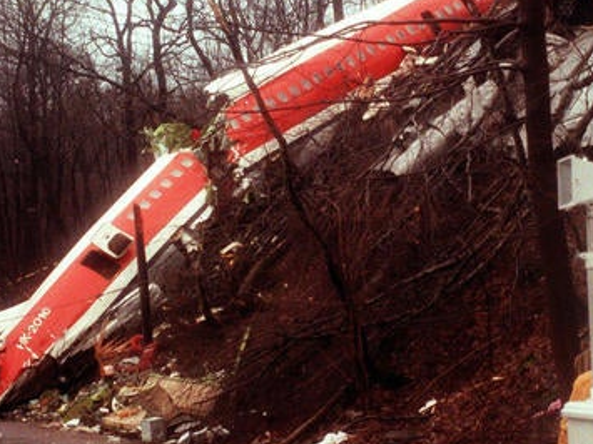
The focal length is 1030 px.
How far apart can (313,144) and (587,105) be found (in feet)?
12.4

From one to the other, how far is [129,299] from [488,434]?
9148 mm

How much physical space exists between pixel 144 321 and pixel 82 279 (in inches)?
68.0

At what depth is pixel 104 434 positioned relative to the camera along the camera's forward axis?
508 inches

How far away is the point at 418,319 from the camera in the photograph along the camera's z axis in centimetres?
1112

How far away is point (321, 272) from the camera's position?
12.7 metres

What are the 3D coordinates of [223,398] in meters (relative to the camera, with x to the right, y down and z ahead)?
(-0.82, 1.97, 11.50)

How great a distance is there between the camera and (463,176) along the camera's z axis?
11.5 metres

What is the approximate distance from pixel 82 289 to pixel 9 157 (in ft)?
92.6

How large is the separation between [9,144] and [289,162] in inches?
1408

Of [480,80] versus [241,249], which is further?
[241,249]

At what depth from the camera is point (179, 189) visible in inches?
659

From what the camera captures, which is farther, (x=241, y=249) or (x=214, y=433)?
(x=241, y=249)

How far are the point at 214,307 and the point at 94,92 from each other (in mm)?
26828

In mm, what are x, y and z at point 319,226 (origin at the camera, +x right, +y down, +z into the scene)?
(251, 45, 10929)

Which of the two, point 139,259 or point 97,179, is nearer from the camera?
point 139,259

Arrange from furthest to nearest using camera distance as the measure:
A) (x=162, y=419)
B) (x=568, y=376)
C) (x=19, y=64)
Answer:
(x=19, y=64)
(x=162, y=419)
(x=568, y=376)

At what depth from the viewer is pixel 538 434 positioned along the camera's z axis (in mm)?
8055

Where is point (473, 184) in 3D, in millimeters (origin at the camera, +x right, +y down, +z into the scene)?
(2008, -426, 11557)

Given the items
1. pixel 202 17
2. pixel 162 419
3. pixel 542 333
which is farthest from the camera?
pixel 202 17

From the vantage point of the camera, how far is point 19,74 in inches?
1527

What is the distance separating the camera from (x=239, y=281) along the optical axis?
15.3m

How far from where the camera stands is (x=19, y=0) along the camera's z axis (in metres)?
37.9
